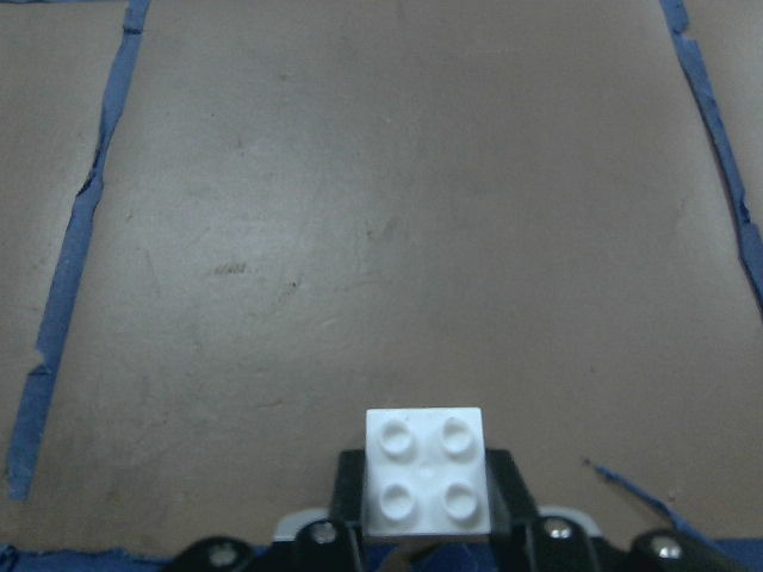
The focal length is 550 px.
Determine whether the block is wider than 1.8 cm.
Options: Yes | No
Yes
depth of the block
Options: 14.4 cm | 23.0 cm
14.4 cm
